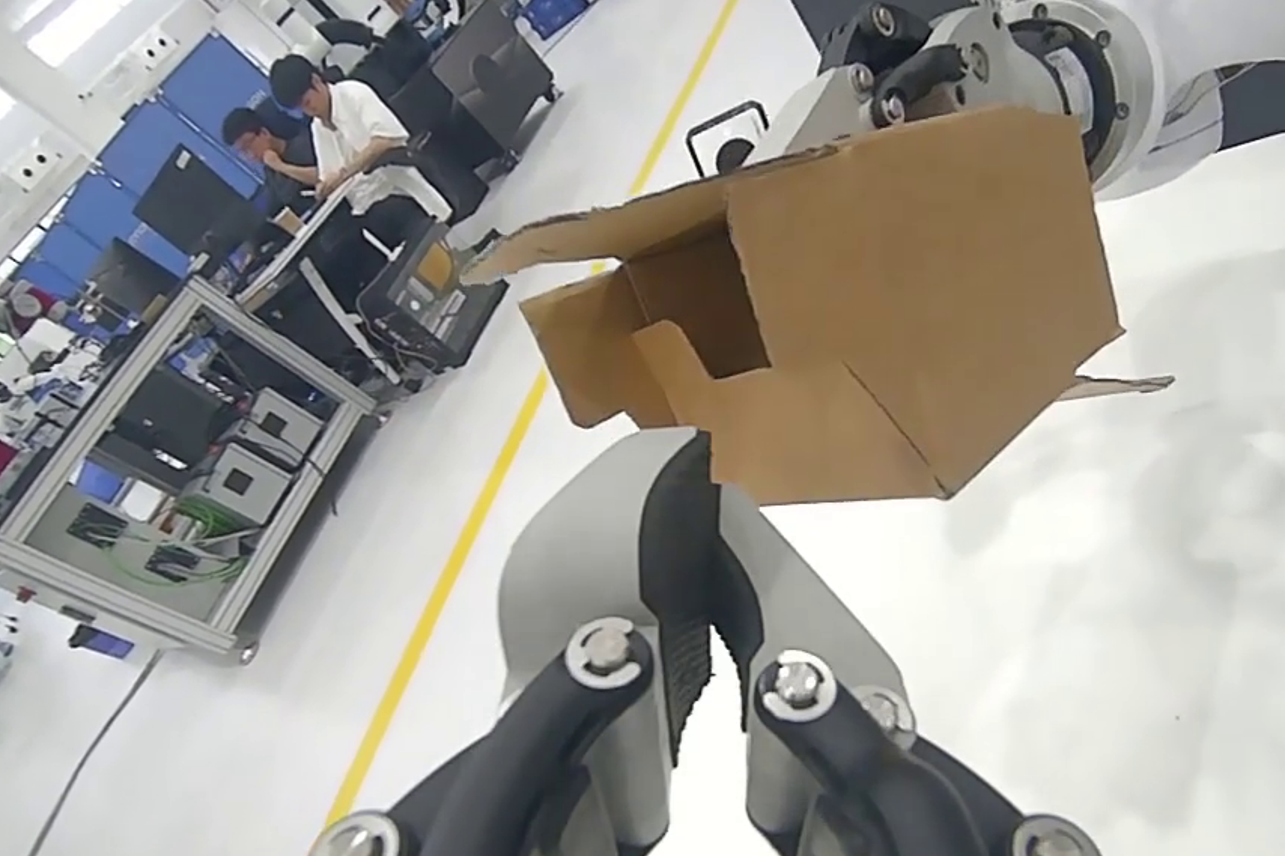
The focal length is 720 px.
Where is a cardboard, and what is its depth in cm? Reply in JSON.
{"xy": [865, 313], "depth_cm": 15.4}
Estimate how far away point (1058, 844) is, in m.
0.07
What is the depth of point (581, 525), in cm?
10.3
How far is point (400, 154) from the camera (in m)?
2.96
